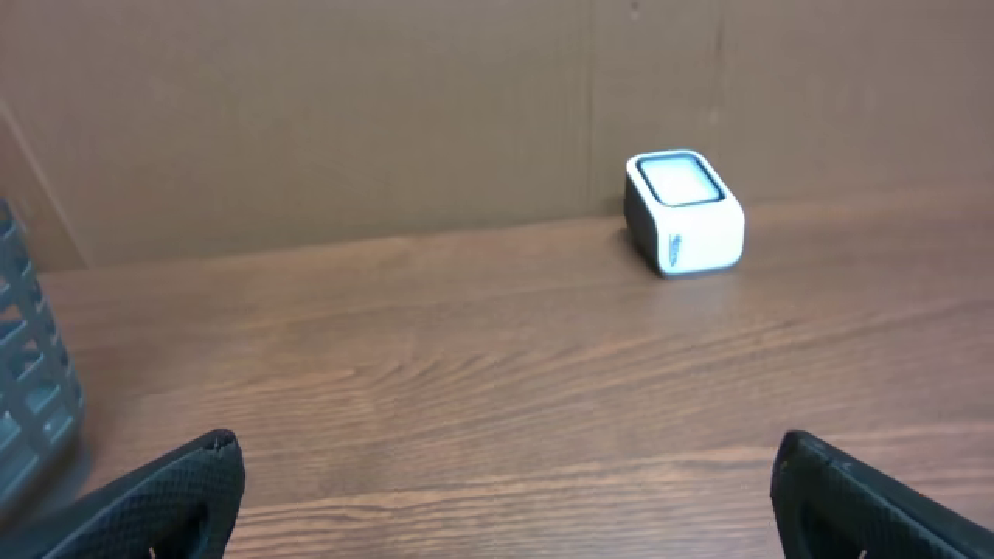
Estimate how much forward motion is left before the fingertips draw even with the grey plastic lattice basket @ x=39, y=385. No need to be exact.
16 centimeters
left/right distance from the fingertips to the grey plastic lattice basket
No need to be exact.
left: 26 centimeters
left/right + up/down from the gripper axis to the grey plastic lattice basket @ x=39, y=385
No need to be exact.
left: 26 centimeters, down: 11 centimeters
